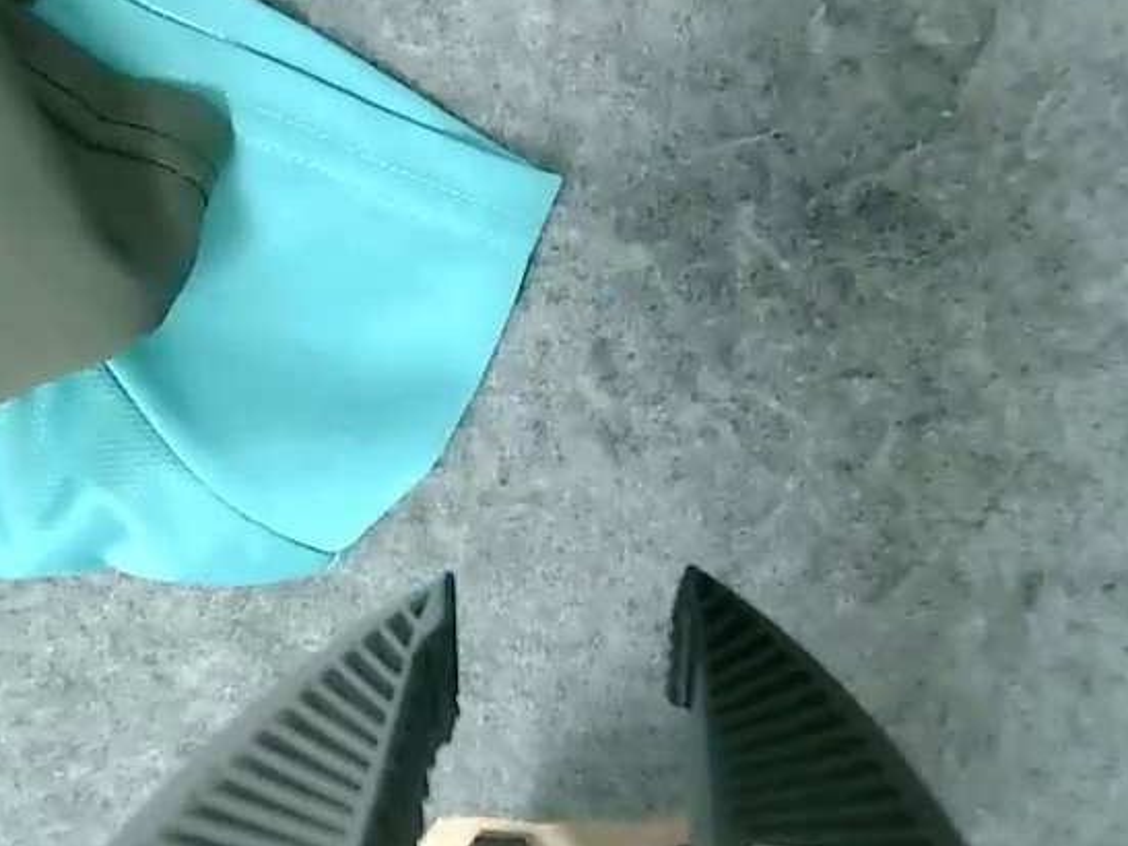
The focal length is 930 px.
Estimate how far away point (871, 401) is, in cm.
21.9
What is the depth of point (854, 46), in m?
0.20
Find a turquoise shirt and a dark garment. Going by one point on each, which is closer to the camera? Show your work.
Turquoise shirt: pixel (318, 310), depth ≈ 20.4 cm
Dark garment: pixel (7, 188), depth ≈ 16.5 cm
Comparison: 16.5 < 20.4
Closer to the camera: dark garment
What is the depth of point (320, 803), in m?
0.09
